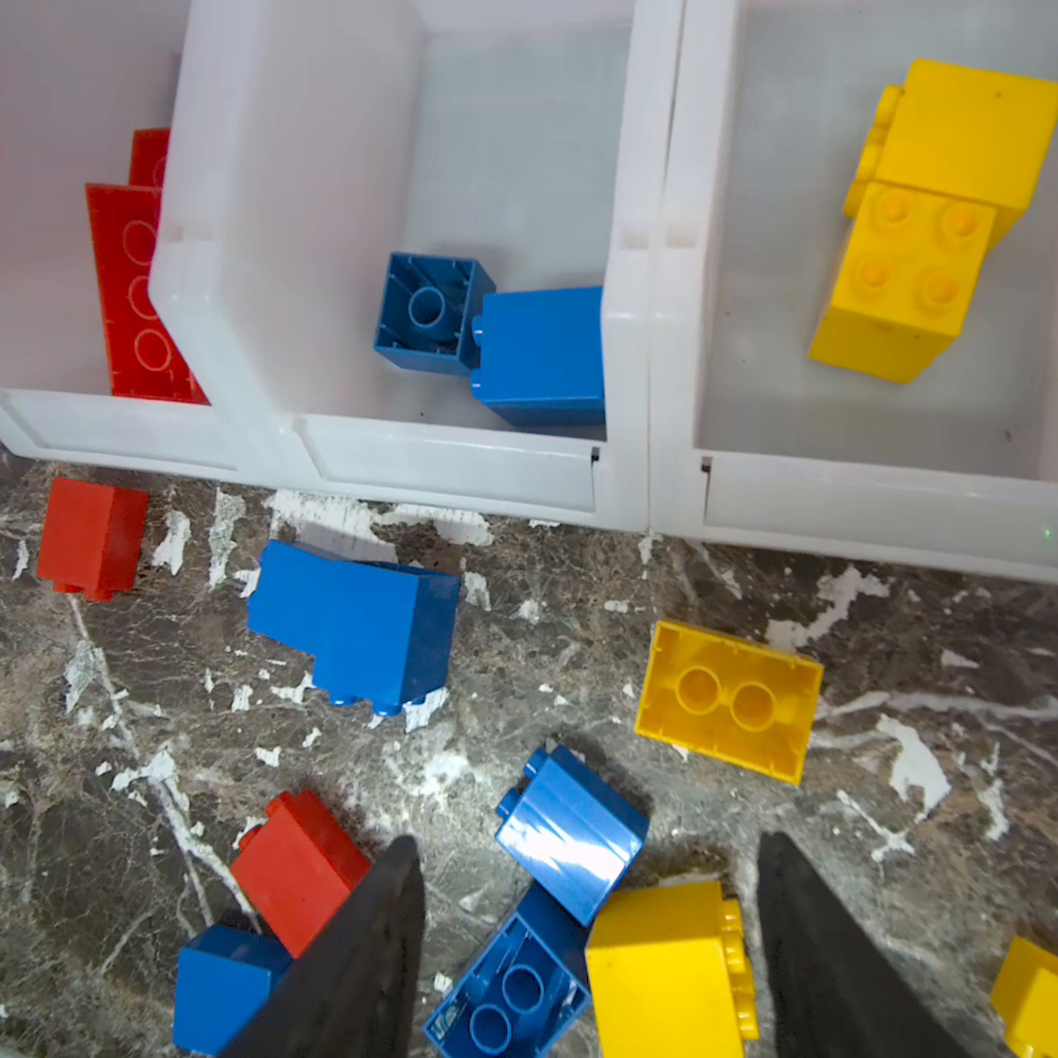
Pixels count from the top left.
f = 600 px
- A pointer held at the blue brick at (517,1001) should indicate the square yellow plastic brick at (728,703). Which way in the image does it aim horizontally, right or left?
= right
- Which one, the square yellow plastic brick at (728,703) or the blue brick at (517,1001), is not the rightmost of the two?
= the blue brick
